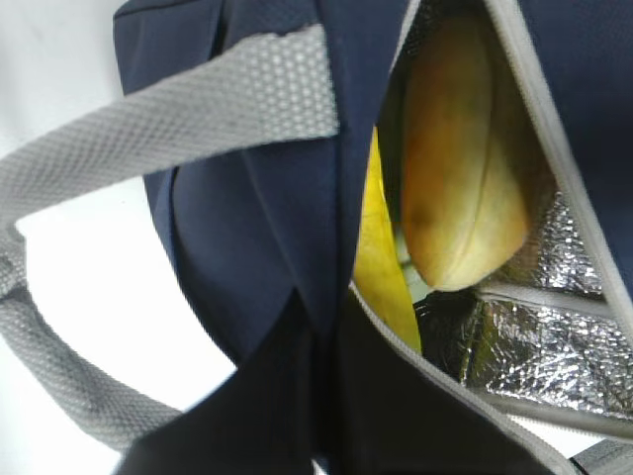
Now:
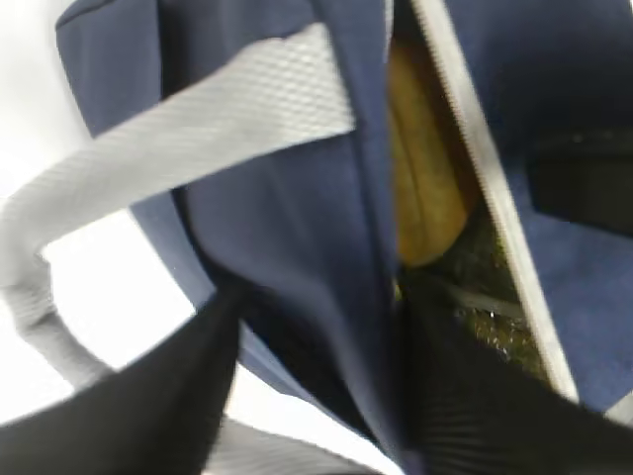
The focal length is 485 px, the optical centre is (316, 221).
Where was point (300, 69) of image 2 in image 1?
moved
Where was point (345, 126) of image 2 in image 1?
moved
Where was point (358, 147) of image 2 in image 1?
moved
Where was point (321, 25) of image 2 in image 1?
moved
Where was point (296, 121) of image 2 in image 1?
moved
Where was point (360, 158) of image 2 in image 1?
moved
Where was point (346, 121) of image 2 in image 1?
moved
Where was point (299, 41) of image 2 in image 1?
moved
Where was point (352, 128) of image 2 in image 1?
moved
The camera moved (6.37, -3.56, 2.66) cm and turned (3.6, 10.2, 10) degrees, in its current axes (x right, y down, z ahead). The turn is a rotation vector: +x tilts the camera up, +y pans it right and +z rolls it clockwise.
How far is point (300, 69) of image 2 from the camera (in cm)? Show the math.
Match in image 1: it moved, so can't triangulate
Depth ≈ 9.2 cm
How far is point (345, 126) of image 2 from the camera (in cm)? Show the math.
Match in image 1: it moved, so can't triangulate
Depth ≈ 9.5 cm
